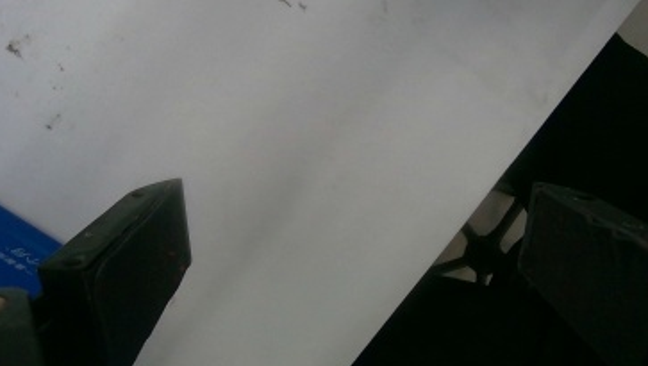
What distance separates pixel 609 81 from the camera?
1.211 ft

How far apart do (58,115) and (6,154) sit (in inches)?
1.47

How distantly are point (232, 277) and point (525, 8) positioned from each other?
270mm

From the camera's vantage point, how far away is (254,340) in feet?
0.86

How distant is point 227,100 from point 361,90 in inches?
3.39

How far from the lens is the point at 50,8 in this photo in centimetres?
21.5

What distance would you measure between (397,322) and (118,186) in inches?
9.68

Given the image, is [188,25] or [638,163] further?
[638,163]

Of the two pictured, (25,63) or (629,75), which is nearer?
(25,63)

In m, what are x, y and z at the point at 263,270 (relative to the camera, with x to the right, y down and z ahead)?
(-0.040, 0.058, 0.258)

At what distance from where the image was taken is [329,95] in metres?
0.25

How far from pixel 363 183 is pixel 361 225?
29 millimetres

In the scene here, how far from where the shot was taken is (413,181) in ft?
0.88

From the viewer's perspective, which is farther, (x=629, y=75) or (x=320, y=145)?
(x=629, y=75)

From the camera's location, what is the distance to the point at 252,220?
0.25 meters

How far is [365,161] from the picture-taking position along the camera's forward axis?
260 millimetres

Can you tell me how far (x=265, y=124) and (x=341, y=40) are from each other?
0.07 m

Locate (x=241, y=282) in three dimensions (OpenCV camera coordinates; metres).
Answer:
(-0.054, 0.066, 0.256)

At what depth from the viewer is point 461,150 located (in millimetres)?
272

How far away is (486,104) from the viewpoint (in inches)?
10.61

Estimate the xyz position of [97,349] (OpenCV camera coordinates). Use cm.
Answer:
(-3.4, 2.5, 5.7)
